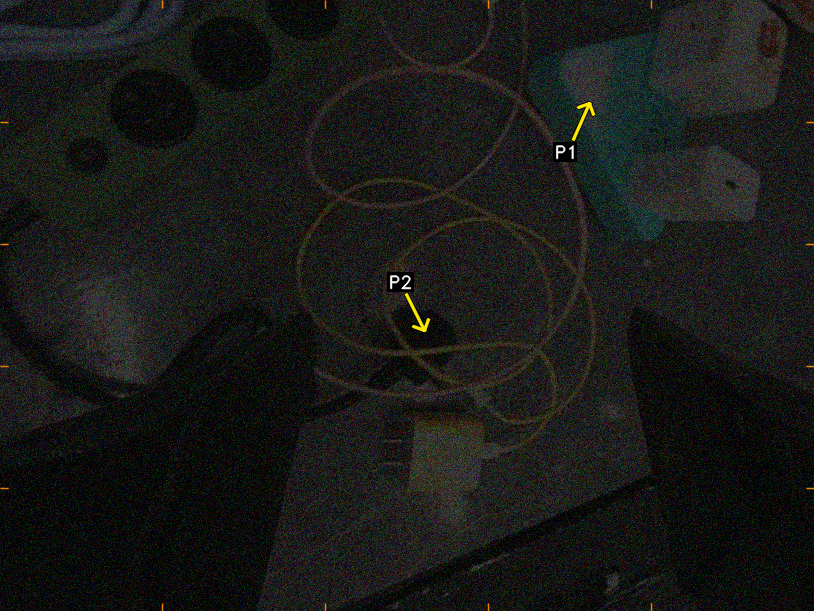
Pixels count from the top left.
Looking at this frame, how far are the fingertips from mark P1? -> 0.232 meters
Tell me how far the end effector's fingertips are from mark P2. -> 0.171 meters
